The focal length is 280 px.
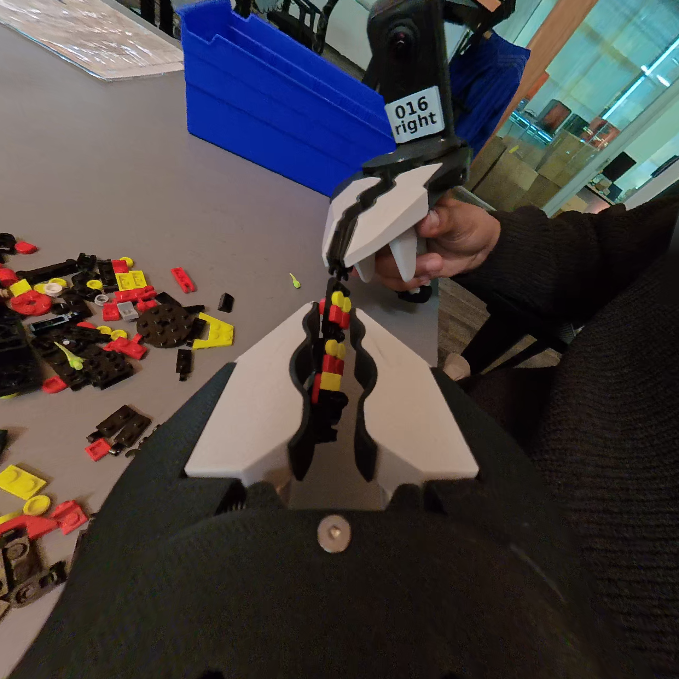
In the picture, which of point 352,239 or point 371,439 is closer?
point 371,439

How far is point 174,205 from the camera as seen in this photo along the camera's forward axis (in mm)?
264

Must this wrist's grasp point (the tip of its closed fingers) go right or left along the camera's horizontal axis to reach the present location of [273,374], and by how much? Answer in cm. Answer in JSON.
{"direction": "left", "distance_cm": 2.1}

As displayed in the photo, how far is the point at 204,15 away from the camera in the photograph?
12.52 inches

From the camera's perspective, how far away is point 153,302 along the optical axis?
0.637ft

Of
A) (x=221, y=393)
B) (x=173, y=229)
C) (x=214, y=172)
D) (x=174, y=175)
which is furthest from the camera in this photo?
(x=214, y=172)

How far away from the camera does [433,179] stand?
0.161 m

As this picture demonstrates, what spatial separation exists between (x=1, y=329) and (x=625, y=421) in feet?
1.143

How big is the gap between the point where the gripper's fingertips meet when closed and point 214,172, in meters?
0.279

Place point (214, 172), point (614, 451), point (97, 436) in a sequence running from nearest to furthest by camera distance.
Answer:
point (97, 436) < point (614, 451) < point (214, 172)

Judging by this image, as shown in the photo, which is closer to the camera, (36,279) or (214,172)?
(36,279)

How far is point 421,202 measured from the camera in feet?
0.510

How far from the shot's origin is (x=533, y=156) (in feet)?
12.121

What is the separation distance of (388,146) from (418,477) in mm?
393

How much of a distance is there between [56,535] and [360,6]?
5953mm

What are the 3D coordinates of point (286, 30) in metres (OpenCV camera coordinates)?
(-0.486, -2.818, 2.602)

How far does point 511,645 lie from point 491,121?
2261mm

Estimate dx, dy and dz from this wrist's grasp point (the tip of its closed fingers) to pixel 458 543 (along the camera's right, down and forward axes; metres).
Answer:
(0.020, 0.050, -0.104)

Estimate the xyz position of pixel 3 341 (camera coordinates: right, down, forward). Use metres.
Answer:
(-0.163, 0.001, 0.138)

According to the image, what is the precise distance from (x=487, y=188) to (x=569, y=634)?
15.351 feet

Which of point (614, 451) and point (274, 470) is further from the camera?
point (614, 451)

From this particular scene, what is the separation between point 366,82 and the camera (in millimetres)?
1344

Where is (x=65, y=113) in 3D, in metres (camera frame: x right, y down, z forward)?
(-0.260, -0.215, 0.270)

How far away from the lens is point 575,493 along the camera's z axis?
0.512 ft

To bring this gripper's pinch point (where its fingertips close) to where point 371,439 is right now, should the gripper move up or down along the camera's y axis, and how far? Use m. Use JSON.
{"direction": "down", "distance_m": 0.039}

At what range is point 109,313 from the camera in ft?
0.591

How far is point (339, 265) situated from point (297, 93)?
28.2 centimetres
